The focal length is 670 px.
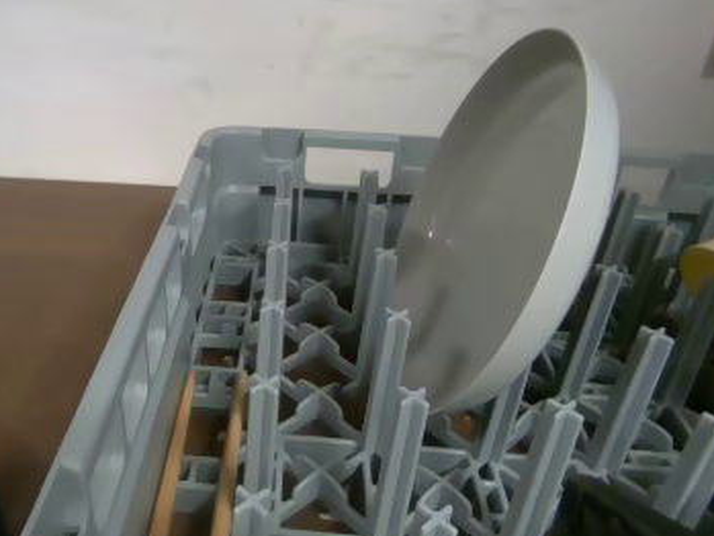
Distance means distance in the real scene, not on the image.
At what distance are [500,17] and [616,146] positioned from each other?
1.182ft

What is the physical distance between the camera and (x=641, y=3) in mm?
588

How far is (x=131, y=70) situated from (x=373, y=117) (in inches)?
8.71

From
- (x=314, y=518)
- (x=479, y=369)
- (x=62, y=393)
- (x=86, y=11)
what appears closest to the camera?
(x=479, y=369)

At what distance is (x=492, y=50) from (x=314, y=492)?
16.98 inches

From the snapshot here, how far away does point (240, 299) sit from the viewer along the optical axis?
445 millimetres

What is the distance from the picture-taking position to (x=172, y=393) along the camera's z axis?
0.318 m

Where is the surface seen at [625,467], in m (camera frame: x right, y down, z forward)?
(0.123, 0.094, 0.341)

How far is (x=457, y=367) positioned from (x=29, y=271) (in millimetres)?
324

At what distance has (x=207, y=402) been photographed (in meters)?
0.347

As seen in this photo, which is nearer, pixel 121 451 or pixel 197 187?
pixel 121 451

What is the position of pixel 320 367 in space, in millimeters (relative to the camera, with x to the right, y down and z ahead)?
(-23, 58, 394)

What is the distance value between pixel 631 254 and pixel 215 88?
1.170ft

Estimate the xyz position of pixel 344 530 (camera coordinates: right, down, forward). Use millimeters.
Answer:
(-7, 117, 300)

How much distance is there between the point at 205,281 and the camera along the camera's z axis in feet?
1.400

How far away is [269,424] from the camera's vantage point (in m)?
0.243

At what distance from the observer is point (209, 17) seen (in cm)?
55.3

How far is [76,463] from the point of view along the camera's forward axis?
18.6 centimetres

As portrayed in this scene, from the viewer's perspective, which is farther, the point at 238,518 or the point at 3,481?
the point at 3,481

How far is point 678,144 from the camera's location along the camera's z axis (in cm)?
65.2

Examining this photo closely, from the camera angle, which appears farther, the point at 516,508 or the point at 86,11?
the point at 86,11

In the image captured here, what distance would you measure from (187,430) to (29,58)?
41.0 centimetres

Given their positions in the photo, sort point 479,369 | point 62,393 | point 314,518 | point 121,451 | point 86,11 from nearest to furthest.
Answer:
point 121,451
point 479,369
point 314,518
point 62,393
point 86,11
